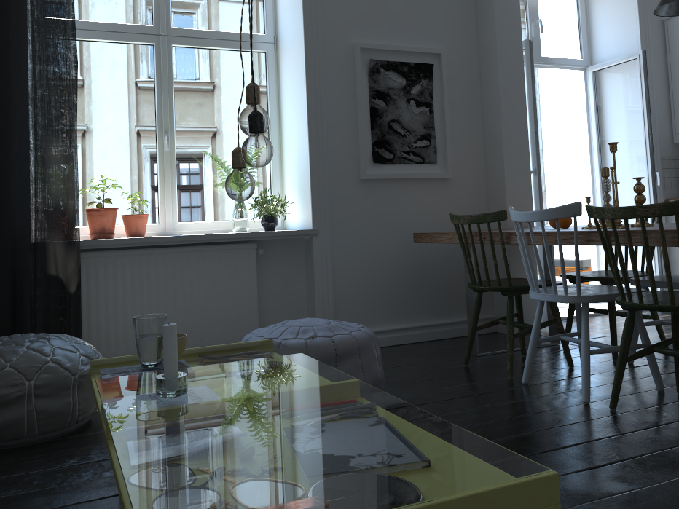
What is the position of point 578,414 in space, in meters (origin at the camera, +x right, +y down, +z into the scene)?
(0.94, 0.63, 2.63)

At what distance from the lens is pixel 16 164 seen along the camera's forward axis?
3.15 meters

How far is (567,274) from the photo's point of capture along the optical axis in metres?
3.80

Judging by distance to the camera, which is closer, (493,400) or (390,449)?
(493,400)

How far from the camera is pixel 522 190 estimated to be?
14.4ft

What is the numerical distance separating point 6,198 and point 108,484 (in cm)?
174

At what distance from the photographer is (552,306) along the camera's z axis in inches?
134

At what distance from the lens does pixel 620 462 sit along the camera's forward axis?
2.15 metres

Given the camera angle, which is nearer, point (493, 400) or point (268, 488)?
point (493, 400)

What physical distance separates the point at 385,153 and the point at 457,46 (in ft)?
3.20

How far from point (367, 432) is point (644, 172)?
9.36 meters

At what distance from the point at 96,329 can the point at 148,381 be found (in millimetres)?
4831

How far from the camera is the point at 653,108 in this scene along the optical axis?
202 inches

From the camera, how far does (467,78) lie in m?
4.42

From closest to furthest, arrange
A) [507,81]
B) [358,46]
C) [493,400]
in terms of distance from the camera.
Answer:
[493,400], [358,46], [507,81]

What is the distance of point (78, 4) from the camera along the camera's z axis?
12.5 ft

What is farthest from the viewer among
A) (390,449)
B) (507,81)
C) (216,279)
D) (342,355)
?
(390,449)

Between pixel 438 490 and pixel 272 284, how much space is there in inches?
222

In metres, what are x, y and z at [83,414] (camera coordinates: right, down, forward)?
(-1.03, 0.64, 2.65)

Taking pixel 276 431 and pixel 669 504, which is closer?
pixel 669 504

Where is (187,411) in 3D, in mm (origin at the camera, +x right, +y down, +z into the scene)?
(-1955, 1998, 8464)

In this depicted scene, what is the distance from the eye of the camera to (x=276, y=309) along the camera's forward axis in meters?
4.01

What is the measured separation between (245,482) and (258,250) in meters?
6.18
